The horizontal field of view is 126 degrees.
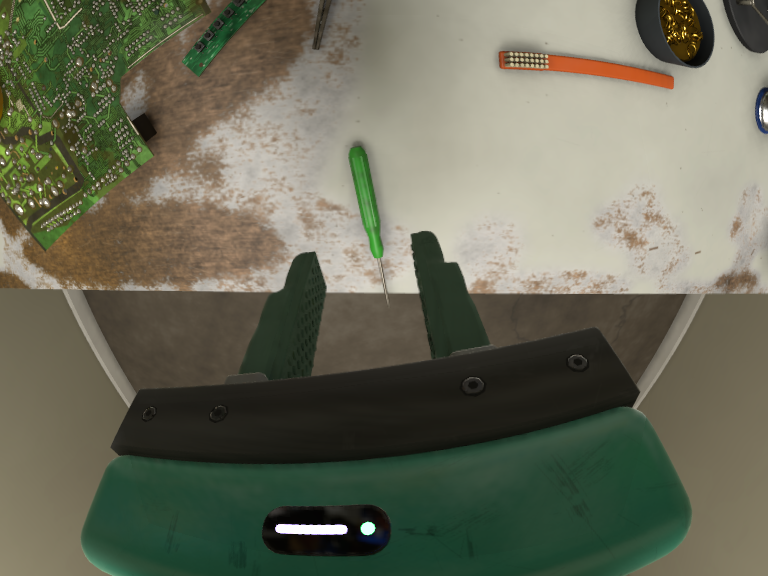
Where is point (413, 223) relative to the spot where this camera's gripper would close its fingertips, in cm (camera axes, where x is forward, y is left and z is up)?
(10.5, -3.0, 3.7)

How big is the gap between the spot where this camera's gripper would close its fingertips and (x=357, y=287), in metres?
0.137

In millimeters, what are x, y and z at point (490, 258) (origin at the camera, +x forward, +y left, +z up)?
(275, -87, 24)

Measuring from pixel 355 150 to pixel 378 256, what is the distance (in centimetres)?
8.2

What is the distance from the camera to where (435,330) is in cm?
9.2

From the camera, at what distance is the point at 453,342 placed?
8.6 cm

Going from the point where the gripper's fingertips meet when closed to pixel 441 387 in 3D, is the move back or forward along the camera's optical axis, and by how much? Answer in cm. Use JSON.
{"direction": "back", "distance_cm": 9.2}

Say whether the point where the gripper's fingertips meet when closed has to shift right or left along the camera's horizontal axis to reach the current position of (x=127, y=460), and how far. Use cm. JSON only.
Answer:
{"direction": "left", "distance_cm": 4.6}

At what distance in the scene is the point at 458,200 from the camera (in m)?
0.248

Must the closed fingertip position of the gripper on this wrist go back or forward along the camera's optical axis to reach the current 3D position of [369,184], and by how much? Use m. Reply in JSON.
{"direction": "forward", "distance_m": 0.078}

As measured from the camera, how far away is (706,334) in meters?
1.125

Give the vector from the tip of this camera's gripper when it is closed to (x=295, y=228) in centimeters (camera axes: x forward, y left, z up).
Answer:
(10.5, 6.0, 3.4)

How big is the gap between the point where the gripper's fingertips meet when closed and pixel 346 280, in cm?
13.4

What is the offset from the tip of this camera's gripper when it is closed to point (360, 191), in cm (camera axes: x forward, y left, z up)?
(7.9, 0.8, 5.4)

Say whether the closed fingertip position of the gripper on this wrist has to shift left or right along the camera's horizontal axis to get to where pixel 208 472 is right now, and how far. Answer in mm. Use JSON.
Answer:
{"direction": "left", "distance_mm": 24}

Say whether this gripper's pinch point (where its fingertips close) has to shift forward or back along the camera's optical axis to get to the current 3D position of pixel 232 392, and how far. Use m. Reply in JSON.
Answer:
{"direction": "back", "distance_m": 0.085}

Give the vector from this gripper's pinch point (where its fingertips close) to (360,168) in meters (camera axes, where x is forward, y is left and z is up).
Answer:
(0.070, 0.008, 0.068)

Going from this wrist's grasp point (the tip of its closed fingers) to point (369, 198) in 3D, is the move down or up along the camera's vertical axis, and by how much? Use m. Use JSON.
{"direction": "up", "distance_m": 0.050}
